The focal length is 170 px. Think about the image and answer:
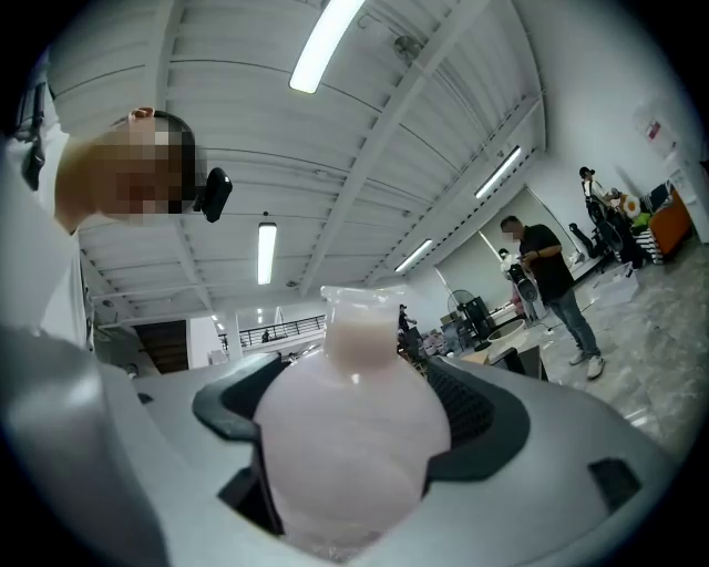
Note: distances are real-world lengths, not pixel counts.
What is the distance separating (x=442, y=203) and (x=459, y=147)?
104.4 centimetres

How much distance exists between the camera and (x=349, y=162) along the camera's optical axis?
1.662m

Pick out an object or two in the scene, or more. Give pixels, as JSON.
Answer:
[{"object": "pale pink bottle", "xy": [352, 431]}]

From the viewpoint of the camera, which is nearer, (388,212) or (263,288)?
(388,212)

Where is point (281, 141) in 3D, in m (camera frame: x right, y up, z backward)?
(-0.659, 1.255, -1.209)

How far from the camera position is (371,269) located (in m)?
4.329

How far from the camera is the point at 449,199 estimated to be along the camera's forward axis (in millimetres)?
2625

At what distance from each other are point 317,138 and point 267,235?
1.127 meters

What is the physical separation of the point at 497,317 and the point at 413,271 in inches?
116.20

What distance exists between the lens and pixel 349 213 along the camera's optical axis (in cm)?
236.0

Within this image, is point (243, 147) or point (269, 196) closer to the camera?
point (243, 147)

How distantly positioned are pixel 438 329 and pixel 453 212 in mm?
3623

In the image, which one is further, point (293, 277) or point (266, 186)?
point (293, 277)

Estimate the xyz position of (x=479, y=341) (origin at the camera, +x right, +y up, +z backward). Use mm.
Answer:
(3193, -1640, -3499)

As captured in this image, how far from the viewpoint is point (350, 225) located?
260.2 cm

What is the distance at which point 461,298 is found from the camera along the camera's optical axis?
364.0 centimetres

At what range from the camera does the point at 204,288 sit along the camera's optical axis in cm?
229.8

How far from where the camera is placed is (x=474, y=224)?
12.154ft
